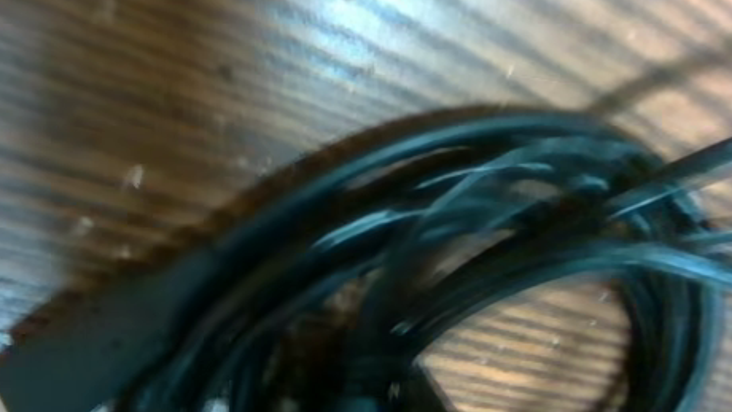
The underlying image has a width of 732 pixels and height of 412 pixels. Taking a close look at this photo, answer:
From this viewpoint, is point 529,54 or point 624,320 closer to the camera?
point 529,54

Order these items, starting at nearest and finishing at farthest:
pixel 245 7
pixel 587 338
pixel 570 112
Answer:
1. pixel 245 7
2. pixel 570 112
3. pixel 587 338

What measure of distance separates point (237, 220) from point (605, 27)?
2.81 inches

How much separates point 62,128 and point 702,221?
0.123 meters

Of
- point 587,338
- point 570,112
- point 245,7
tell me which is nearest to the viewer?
point 245,7

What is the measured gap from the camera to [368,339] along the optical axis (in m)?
0.095

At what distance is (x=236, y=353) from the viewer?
0.289ft

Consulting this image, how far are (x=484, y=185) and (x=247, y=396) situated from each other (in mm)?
57

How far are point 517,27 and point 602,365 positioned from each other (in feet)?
0.266

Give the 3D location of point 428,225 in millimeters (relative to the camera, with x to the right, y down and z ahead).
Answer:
(11, 3, 90)

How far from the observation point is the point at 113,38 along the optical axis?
0.070 meters

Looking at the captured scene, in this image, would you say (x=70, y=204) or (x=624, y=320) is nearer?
(x=70, y=204)

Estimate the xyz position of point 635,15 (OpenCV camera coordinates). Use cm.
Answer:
(4.8, -3.4, 9.2)

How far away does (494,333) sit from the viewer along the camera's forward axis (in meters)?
0.108

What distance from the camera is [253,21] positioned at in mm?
74

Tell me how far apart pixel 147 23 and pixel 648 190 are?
0.304 feet

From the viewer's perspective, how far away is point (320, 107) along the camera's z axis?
0.266 ft

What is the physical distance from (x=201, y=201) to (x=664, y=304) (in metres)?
0.101

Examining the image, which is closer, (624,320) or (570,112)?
(570,112)

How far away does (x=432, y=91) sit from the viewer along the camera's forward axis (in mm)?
86

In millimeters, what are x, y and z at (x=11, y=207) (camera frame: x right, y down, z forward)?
(-51, 0, 73)

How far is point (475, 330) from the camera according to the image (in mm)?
106

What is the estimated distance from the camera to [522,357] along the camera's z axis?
11.3 cm
